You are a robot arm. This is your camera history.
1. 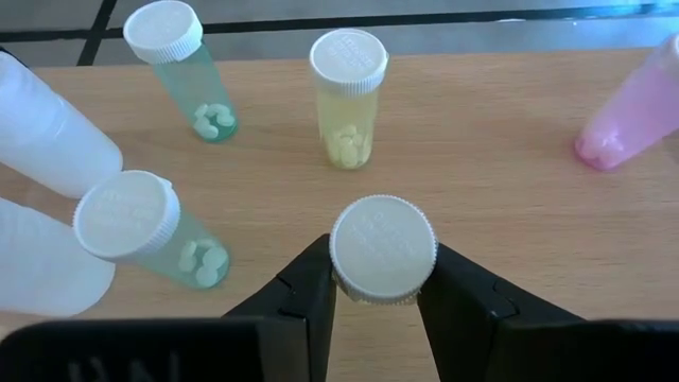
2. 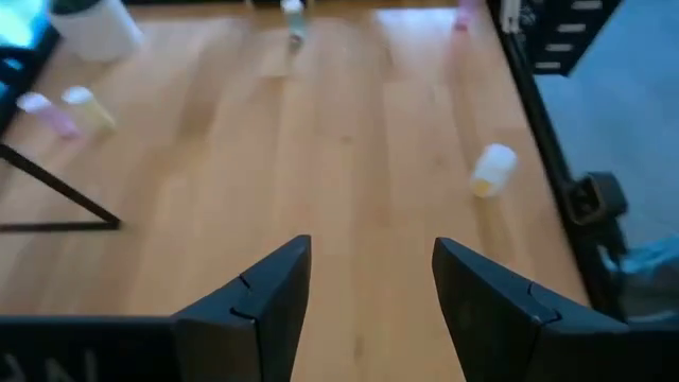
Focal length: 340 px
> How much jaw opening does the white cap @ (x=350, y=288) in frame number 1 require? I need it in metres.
0.028 m
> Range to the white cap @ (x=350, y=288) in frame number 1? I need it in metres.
0.085 m
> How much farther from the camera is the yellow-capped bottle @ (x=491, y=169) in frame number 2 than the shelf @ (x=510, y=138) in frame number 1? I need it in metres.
0.184 m
